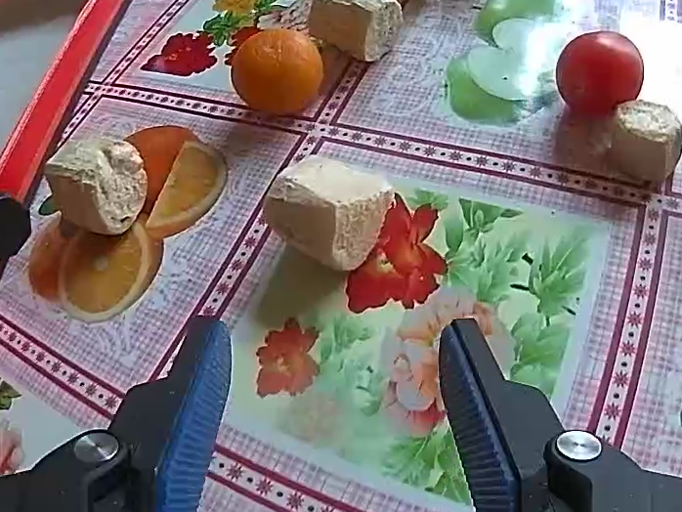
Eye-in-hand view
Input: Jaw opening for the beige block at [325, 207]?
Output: about 3.5 cm
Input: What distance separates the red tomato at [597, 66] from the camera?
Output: about 18.2 cm
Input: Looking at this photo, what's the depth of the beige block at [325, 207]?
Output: about 16.7 cm
